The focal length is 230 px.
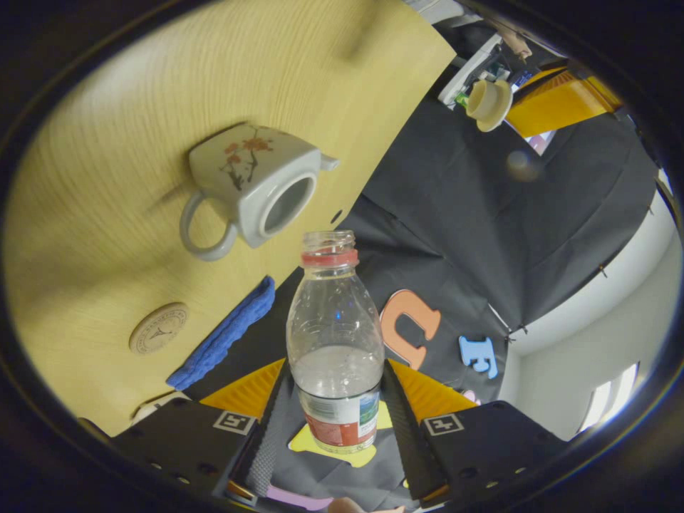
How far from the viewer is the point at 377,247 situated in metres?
0.990

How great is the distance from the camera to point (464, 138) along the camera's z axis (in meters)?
0.838

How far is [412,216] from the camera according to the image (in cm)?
106.0

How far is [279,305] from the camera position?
674 millimetres

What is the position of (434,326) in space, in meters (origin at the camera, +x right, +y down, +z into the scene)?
(0.428, 0.363, 0.945)

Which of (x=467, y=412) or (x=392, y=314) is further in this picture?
(x=392, y=314)

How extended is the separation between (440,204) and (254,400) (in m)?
1.057

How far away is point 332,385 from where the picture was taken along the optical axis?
10.9cm

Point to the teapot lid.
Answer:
[487, 103]

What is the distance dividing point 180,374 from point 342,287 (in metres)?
0.400

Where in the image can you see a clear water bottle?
(334, 328)

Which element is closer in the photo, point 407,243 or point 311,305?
point 311,305

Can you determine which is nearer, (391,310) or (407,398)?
(407,398)

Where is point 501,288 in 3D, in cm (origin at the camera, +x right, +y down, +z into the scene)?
(95.7, 20.9, 112.3)

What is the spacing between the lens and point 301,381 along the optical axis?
11.4 cm

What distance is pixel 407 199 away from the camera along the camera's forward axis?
1007mm

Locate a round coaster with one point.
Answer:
(158, 328)

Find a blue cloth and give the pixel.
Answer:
(221,334)

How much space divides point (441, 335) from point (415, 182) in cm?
80.1

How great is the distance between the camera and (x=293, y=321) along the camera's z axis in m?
0.119

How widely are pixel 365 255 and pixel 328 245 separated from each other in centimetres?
82.1
